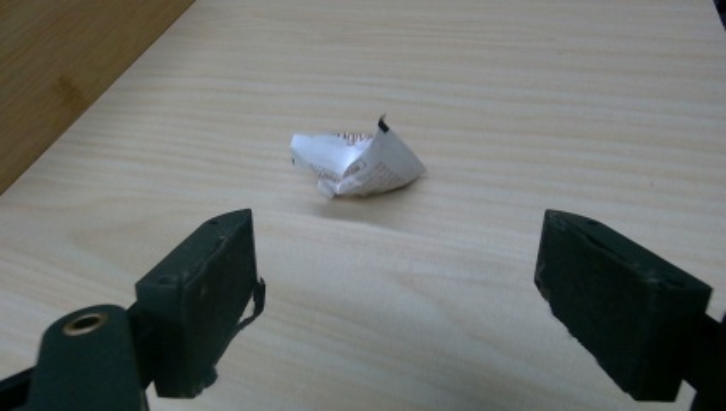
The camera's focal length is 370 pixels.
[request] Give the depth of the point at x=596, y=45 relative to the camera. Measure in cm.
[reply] 21.3 cm.
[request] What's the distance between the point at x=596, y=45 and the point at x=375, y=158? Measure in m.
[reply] 0.161 m.
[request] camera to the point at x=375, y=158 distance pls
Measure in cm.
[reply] 15.2 cm.
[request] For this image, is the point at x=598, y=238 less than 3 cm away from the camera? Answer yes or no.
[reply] No.
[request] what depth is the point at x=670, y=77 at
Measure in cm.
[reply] 19.1 cm.
